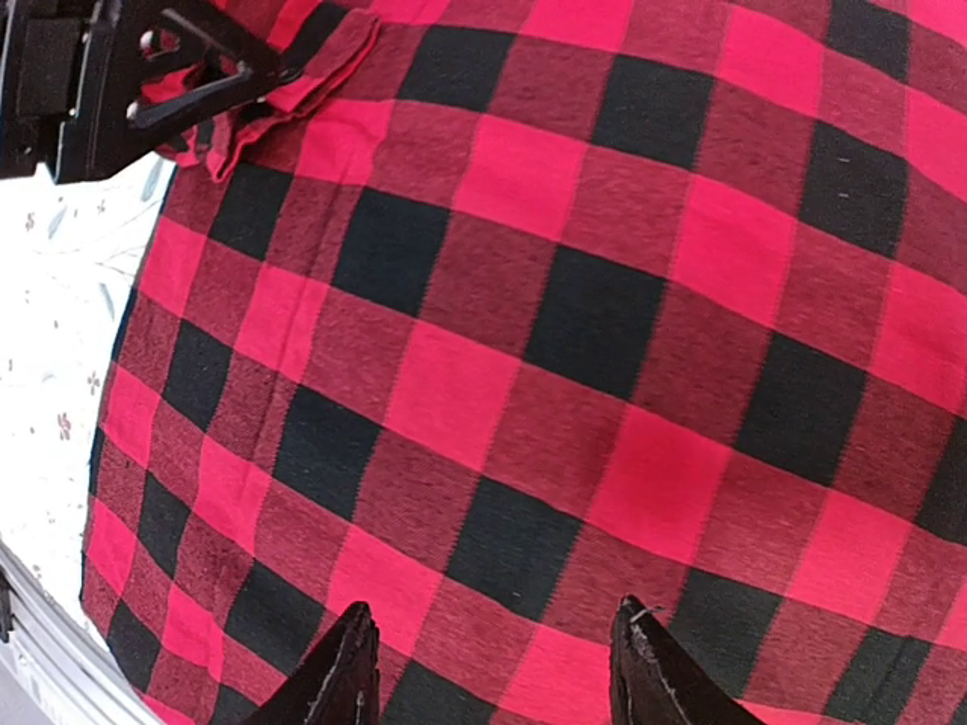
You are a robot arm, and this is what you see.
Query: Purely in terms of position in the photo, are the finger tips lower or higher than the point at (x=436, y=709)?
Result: Higher
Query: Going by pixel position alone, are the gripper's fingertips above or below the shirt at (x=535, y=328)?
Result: Below
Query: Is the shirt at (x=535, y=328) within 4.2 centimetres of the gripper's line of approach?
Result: Yes
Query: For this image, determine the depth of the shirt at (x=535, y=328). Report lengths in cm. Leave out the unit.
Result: 17
